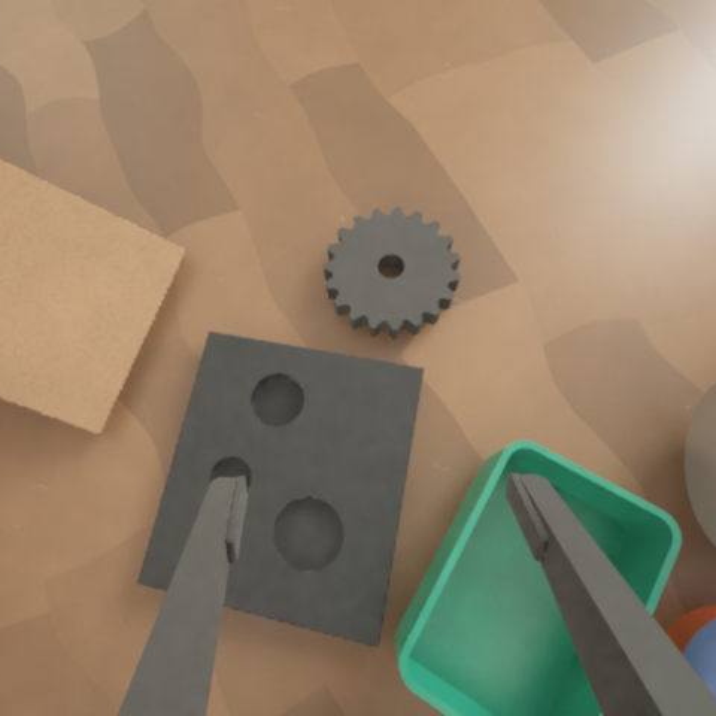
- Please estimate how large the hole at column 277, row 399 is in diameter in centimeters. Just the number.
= 2.2
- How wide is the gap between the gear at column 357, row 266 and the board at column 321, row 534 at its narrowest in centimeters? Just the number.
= 1.2
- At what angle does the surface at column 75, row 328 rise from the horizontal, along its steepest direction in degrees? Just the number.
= 28
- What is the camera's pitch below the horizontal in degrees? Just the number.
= 73
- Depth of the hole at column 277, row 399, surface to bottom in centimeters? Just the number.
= 0.7
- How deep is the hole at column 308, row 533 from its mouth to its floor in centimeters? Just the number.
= 0.4
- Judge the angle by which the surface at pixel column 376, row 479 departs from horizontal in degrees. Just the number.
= 0
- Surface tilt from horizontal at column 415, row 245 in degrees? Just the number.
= 0
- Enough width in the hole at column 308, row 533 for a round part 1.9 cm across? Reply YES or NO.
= YES.
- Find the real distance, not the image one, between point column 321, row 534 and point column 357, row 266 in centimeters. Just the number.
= 11.1
